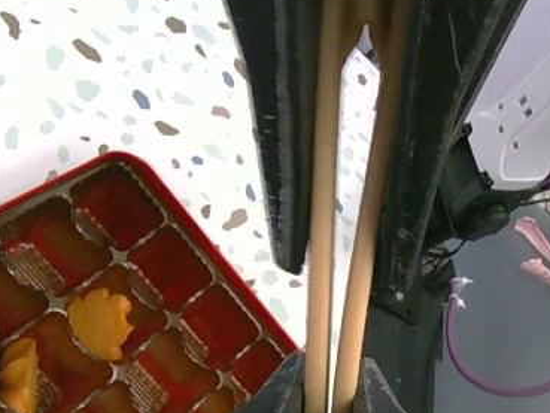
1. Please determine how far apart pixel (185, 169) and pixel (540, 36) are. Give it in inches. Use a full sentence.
The vector from pixel (185, 169) to pixel (540, 36) has a length of 20.4 inches.
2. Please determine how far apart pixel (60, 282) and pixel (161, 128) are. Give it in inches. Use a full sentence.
The vector from pixel (60, 282) to pixel (161, 128) has a length of 6.1 inches.
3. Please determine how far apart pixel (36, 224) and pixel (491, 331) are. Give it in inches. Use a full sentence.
The vector from pixel (36, 224) to pixel (491, 331) has a length of 19.3 inches.
